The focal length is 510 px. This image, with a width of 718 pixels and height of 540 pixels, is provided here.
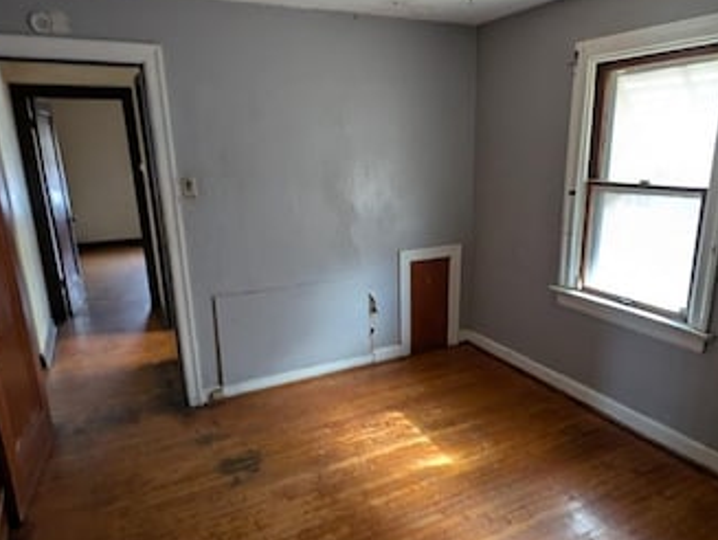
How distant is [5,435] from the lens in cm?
220

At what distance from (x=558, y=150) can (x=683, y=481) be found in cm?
190

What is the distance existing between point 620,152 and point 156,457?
2.98 metres

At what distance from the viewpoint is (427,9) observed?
3.17m

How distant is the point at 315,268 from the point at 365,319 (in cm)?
55

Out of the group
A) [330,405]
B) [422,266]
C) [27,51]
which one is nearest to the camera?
[27,51]

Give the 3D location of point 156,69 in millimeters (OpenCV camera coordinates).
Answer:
(-1061, -1063, 2853)

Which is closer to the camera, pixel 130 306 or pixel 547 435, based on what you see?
pixel 547 435

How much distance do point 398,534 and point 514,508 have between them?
54cm

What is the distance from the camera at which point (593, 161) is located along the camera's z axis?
9.44 feet

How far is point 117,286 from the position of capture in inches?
251

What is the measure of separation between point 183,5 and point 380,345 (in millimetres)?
2464

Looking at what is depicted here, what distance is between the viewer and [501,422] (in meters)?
2.90

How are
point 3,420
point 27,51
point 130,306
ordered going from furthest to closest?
point 130,306, point 27,51, point 3,420

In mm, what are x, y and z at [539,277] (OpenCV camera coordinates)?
(1210, 62, 3322)

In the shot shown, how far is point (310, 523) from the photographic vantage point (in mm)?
2188

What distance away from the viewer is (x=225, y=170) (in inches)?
122

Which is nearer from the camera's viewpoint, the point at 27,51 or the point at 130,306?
the point at 27,51

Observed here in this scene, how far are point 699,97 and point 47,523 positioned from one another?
11.5ft

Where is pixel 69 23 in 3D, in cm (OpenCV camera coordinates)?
(-141, -121, 267)

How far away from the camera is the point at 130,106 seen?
17.3 feet

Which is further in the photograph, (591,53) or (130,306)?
(130,306)

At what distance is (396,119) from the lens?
3484 mm
